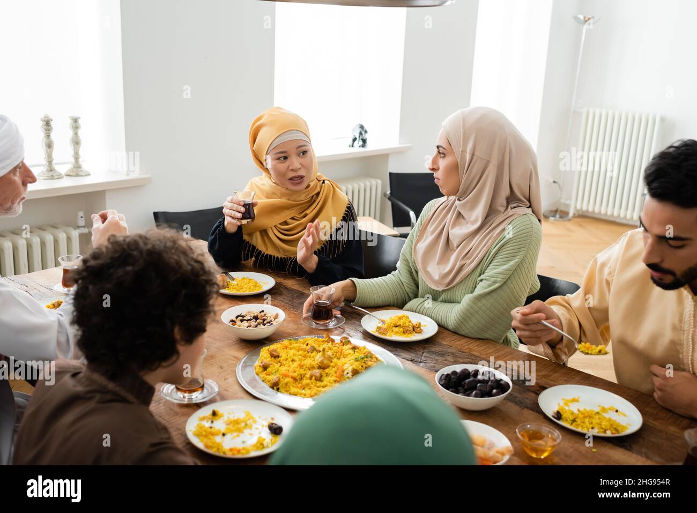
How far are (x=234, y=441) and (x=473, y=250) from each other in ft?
3.85

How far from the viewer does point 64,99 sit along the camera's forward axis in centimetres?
358

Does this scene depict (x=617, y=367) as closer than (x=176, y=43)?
Yes

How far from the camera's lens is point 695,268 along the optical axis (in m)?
1.63

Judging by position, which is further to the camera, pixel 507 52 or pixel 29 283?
pixel 507 52

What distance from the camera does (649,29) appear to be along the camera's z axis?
622 centimetres

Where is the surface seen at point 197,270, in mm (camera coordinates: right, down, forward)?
(-290, 28, 1217)

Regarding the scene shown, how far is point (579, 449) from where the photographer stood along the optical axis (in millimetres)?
1433

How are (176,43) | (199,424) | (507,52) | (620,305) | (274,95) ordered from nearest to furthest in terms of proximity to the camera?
(199,424) < (620,305) < (176,43) < (274,95) < (507,52)

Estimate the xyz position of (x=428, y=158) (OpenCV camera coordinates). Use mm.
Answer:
(696, -852, 5492)

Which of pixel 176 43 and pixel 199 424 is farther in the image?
pixel 176 43

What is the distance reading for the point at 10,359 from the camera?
1.72 metres

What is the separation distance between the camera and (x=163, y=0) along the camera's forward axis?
3527 millimetres

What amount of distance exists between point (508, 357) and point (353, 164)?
3563 mm

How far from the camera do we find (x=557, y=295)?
2277 mm

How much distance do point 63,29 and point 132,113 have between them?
59 cm

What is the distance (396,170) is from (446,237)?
121 inches

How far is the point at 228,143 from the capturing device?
13.5 feet

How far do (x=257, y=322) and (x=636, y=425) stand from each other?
1086mm

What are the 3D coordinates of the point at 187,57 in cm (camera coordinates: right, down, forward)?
(-95, -117, 373)

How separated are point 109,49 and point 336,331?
94.7 inches

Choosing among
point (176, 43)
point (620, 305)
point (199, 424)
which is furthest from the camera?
point (176, 43)

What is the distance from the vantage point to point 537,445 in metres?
1.36
